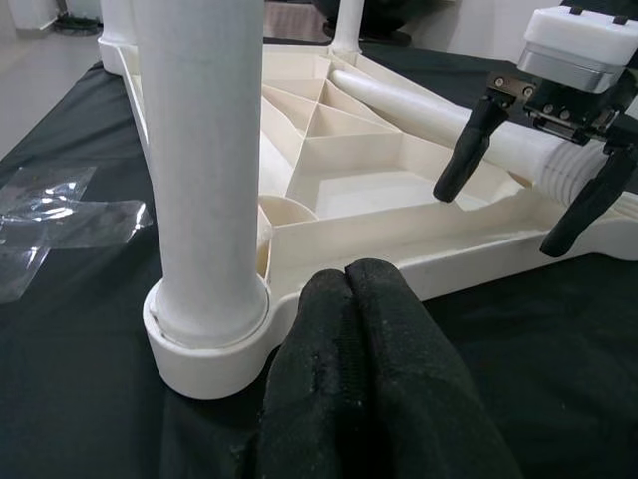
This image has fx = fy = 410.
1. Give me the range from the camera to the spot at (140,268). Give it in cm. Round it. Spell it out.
Twenty-two centimetres
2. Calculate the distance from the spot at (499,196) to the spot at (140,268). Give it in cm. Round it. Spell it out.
Twenty-four centimetres
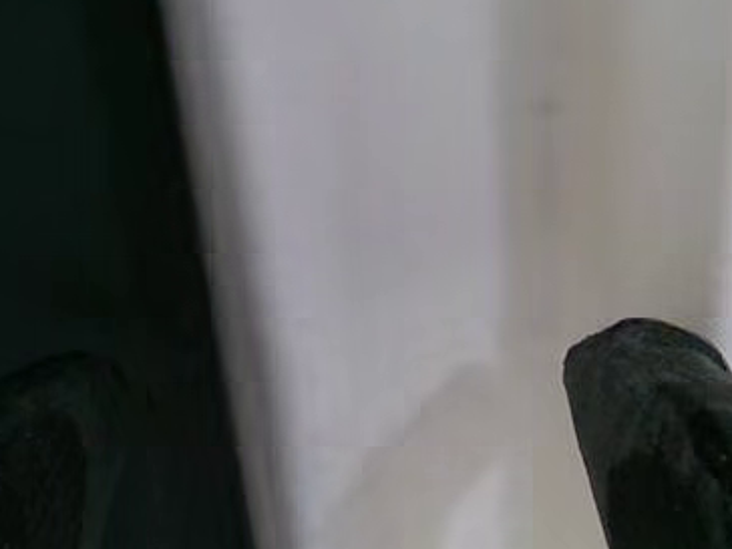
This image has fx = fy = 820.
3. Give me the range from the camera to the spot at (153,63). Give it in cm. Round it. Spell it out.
Eight centimetres
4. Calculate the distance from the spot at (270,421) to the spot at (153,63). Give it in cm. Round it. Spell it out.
Five centimetres
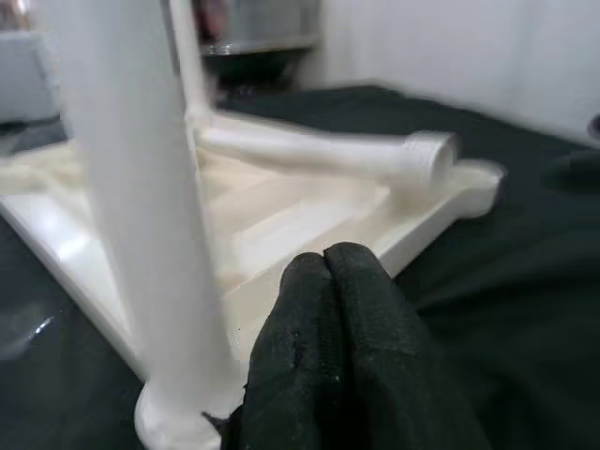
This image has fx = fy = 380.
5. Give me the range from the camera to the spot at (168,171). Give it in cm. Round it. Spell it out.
Eleven centimetres
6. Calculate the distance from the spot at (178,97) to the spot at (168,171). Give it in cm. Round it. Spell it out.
Two centimetres
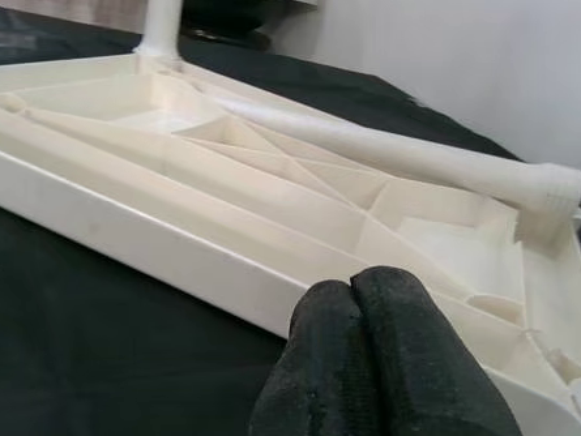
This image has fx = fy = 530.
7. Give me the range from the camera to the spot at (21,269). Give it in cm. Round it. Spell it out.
Twenty-seven centimetres
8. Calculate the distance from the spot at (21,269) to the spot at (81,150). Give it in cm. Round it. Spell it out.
Nine centimetres
